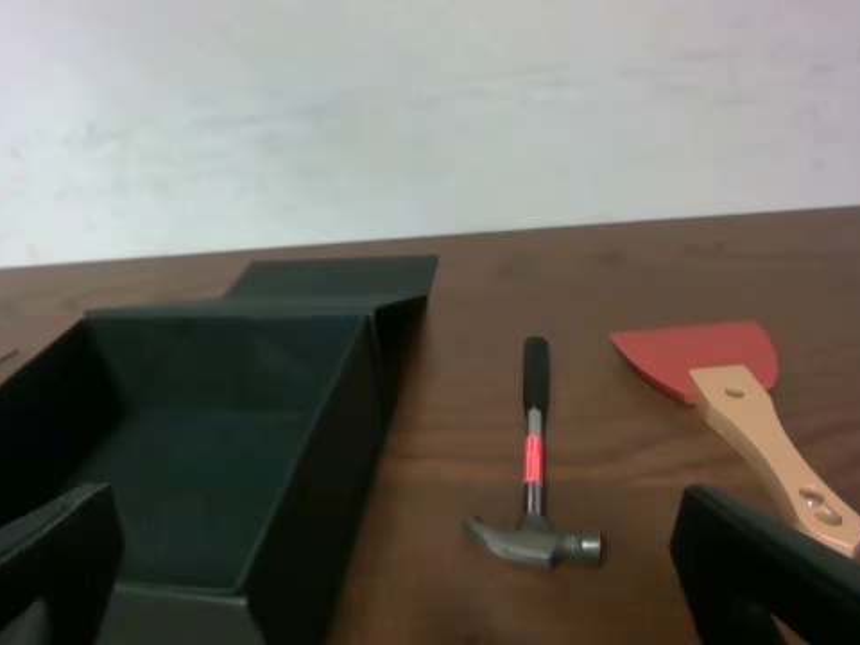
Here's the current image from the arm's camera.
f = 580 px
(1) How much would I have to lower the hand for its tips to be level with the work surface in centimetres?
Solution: 16.7 centimetres
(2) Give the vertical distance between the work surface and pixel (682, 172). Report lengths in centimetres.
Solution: 4.7 centimetres
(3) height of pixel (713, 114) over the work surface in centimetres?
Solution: 9.9 centimetres
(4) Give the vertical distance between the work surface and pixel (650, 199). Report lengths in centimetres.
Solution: 2.2 centimetres
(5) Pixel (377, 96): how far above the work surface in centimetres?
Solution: 14.6 centimetres
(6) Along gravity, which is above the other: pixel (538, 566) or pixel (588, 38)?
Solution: pixel (588, 38)
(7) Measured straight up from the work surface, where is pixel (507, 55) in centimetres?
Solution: 16.8 centimetres
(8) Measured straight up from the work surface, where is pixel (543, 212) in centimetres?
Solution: 1.6 centimetres
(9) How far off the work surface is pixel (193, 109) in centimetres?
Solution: 15.4 centimetres
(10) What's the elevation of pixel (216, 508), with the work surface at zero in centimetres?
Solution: 0.0 centimetres
